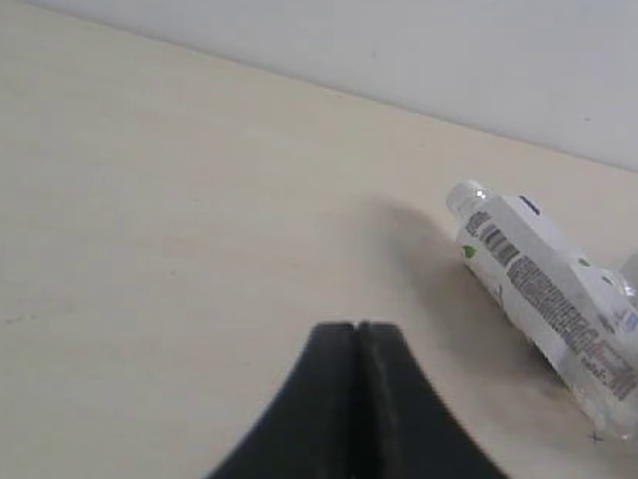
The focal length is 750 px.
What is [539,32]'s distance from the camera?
690 mm

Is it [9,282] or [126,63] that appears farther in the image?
[126,63]

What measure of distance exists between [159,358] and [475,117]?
1.546ft

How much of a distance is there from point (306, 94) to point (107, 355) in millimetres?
365

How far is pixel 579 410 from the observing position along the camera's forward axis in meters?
0.460

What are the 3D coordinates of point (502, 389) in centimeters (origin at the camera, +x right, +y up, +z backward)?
(10.8, -8.8, -44.9)

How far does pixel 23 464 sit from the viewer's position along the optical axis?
313 millimetres

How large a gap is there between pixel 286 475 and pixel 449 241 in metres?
0.493

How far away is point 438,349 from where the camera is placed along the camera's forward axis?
0.456 meters

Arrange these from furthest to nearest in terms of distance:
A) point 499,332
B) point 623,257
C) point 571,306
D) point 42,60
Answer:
point 623,257
point 42,60
point 499,332
point 571,306

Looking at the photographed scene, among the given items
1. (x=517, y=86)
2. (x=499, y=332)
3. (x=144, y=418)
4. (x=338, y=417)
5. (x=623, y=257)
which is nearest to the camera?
(x=338, y=417)

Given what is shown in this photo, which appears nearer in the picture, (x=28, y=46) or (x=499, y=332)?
(x=499, y=332)

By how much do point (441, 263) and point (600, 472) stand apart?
0.168 meters

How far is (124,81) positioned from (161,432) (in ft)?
1.033

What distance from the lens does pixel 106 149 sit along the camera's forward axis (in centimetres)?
49.6

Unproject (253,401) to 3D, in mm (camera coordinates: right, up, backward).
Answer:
(-32, -78, -376)

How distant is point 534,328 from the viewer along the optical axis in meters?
0.457

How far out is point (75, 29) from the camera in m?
0.611

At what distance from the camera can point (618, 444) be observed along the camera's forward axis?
1.472ft

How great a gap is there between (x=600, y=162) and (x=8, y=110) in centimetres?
58.8

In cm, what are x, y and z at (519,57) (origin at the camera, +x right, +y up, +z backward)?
(19.3, 17.5, -70.5)

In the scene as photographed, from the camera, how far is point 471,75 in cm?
71.2

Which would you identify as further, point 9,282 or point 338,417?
point 9,282
